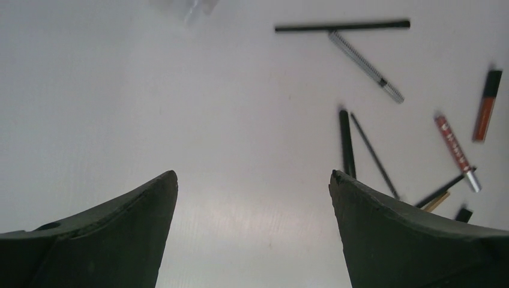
Measure the sideways offset of the red lip tube near 440,120 from the jaws. Report lengths in mm. No need to be exact. Format: JSON Count right as positive. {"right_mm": 258}
How far to go forward till I'm level with the red lip tube near 440,120? Report lengths in mm. No need to be exact. Format: JSON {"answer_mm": 169}
